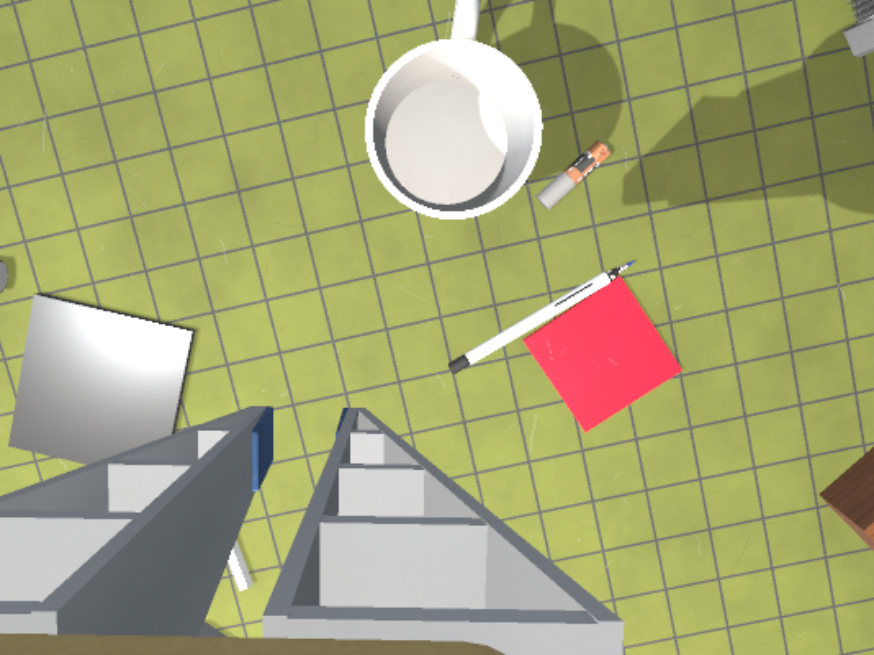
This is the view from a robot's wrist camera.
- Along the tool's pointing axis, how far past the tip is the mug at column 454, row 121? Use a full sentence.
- The forward distance from the fingertips along the approach axis to the mug at column 454, row 121 is 27.2 centimeters.
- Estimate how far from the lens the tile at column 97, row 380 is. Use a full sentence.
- Measured from the camera, the tile at column 97, row 380 is 45.0 centimeters away.
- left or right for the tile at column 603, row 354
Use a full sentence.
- To center on the tile at column 603, row 354, the arm must translate right.
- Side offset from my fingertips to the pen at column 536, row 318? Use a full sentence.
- The left-right offset of the pen at column 536, row 318 with respect to the end effector is 9.2 centimeters right.
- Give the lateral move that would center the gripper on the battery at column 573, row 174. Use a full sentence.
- The horizontal offset in the image from the tool tip to the battery at column 573, row 174 is 11.0 centimeters right.
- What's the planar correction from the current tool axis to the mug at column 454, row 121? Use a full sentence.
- Lining the jaws up with the mug at column 454, row 121 requires a translation of 4.6 centimeters right and 8.7 centimeters up.
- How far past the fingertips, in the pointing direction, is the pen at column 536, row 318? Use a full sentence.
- The approach depth from the fingertips to the pen at column 536, row 318 is about 26.9 centimeters.
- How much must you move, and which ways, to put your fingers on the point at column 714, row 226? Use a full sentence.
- The fingertips will meet the point at column 714, row 226 after a gripper-frame move of 18.9 centimeters right, 3.1 centimeters up and 27.3 centimeters forward.
